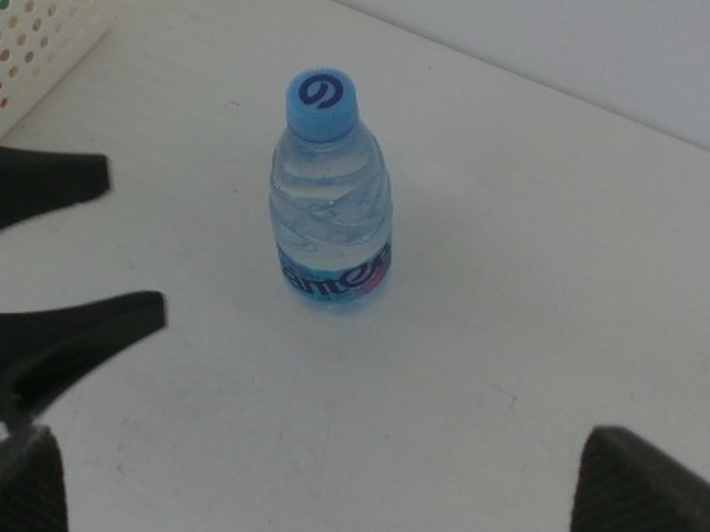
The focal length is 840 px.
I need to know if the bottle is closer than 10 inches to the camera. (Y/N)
N

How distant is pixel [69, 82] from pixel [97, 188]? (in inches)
10.4 inches

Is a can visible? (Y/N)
N

